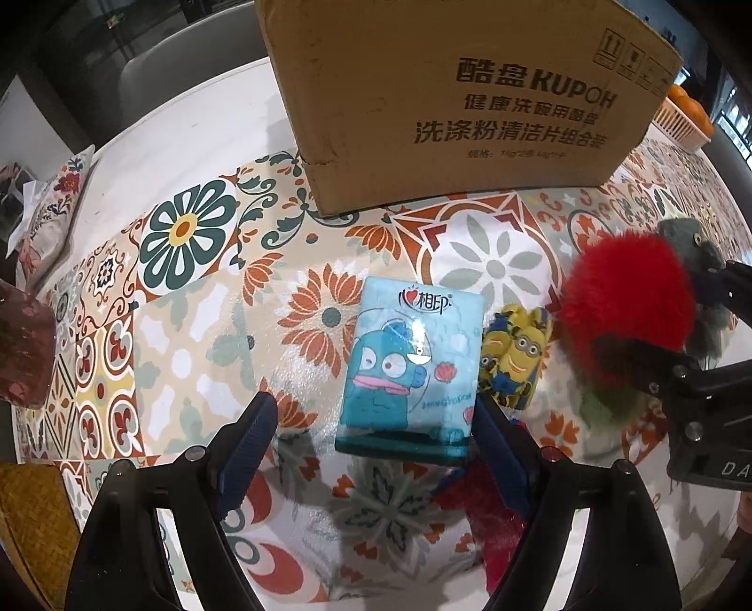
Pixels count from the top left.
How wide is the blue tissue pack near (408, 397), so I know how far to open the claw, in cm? roughly 5.0 centimeters
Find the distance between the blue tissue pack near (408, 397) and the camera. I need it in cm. roughly 10.3 centimeters
